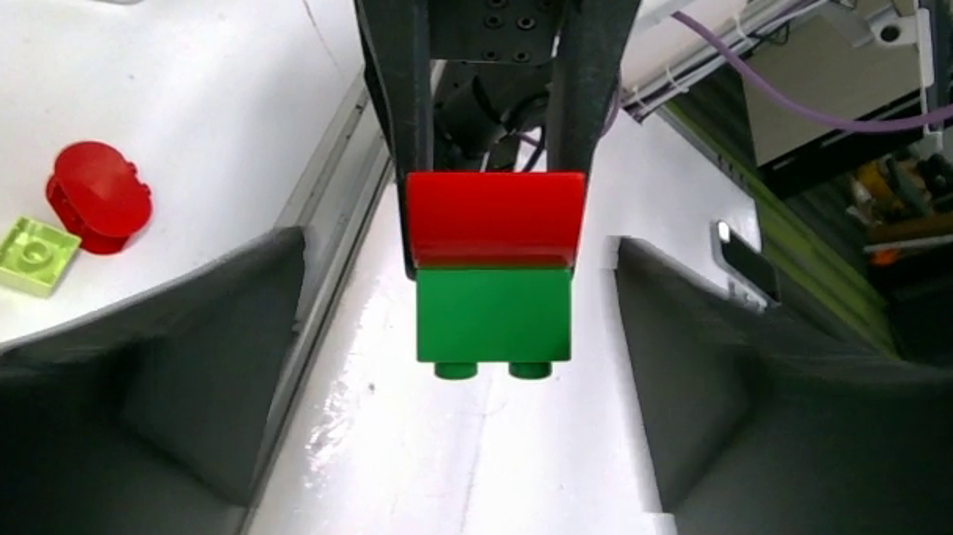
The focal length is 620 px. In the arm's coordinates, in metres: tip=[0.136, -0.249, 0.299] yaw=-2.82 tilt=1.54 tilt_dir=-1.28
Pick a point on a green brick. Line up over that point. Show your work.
Green brick: pixel (493, 319)
Where the gripper would land: (144, 457)
Offset right in the picture ≈ -0.005 m, ignoring height (the point only appears right of the landing spot because of the viewpoint)
Offset up in the picture ≈ -0.027 m, ignoring height (the point only appears above the landing spot because of the viewpoint)
Picture right, in the arm's axes = (cos(yaw), sin(yaw)) = (cos(-2.82), sin(-2.82)) = (-0.949, -0.316)
Picture up, in the arm's axes = (-sin(yaw), cos(yaw)) = (0.316, -0.949)
Move = offset right * picture right + offset up * picture up = -0.005 * (-0.949, -0.316) + (-0.027) * (0.316, -0.949) = (-0.004, 0.027) m
New position = tip + move = (0.136, -0.249) + (-0.004, 0.027) = (0.132, -0.222) m
Distance to move = sqrt((-0.004)^2 + 0.027^2) = 0.027 m
Lined up already (within 0.02 m)? 0.027 >= 0.02, so no
